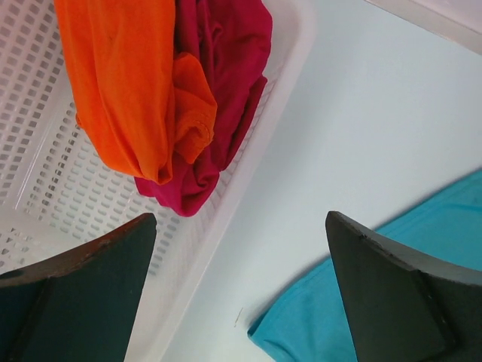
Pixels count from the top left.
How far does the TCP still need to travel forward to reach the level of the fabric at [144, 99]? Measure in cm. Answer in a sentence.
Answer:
The forward offset of the fabric at [144, 99] from the gripper's fingertips along the gripper's axis is 9.0 cm.
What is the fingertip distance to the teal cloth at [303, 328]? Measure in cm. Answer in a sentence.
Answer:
The distance separating the teal cloth at [303, 328] from the fingertips is 25.4 cm.
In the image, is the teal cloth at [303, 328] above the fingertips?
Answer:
No.
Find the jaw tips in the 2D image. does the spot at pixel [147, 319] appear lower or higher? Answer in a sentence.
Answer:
In the 2D image, the spot at pixel [147, 319] appears lower than the jaw tips.
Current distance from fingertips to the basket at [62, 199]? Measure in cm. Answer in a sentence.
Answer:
The distance separating the basket at [62, 199] from the fingertips is 27.6 cm.
